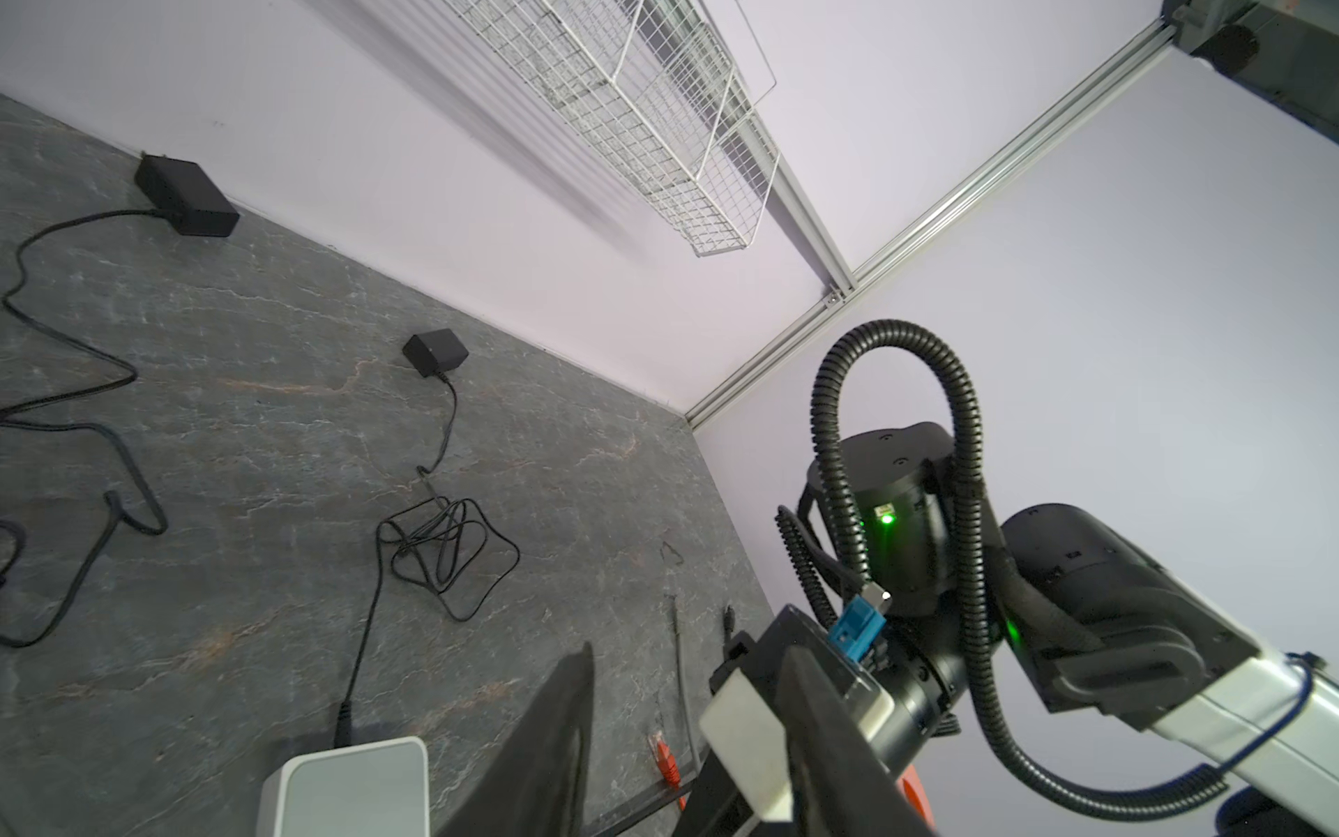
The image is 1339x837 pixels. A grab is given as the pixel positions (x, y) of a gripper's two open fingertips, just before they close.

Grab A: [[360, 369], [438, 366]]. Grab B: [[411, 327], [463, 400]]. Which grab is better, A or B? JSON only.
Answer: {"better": "B", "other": "finger_hits_object"}

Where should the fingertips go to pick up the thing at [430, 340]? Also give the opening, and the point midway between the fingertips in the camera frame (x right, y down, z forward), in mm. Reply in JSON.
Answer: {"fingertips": [[404, 336], [460, 380]], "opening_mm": 63, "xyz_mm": [-251, -51, 482]}

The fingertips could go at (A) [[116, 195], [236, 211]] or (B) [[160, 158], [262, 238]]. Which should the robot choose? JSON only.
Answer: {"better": "A", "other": "slips"}

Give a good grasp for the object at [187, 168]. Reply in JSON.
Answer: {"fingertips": [[97, 169], [250, 229]]}

